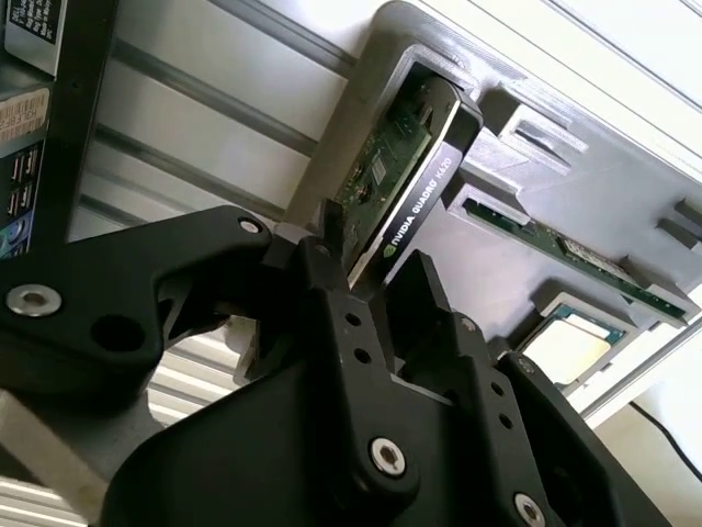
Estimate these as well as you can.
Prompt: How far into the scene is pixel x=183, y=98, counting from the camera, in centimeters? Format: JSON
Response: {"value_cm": 18.8}

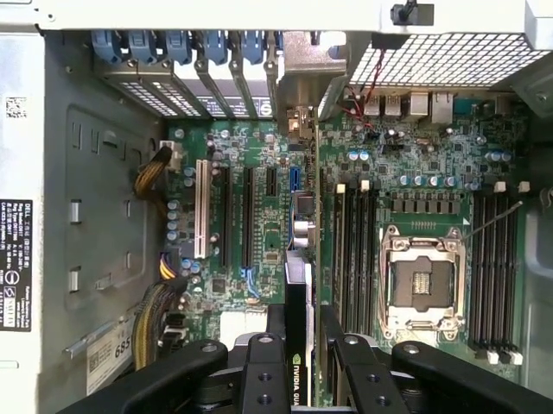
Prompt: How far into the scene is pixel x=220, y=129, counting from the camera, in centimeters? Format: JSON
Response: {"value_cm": 30.5}

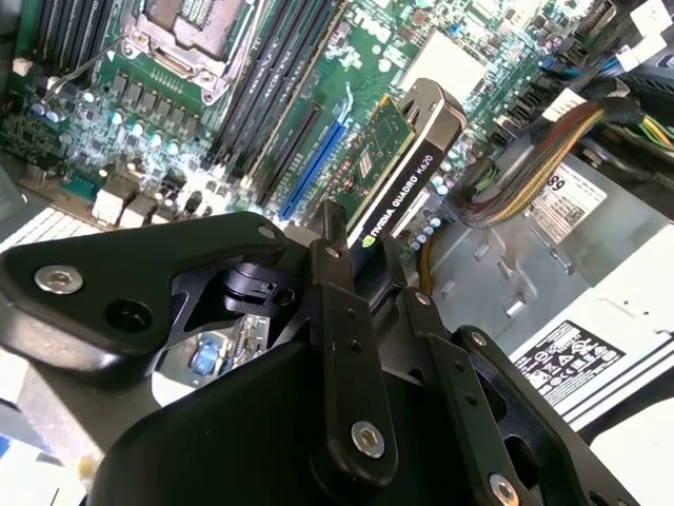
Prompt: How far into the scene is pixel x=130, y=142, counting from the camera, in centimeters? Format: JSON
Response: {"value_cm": 30.5}

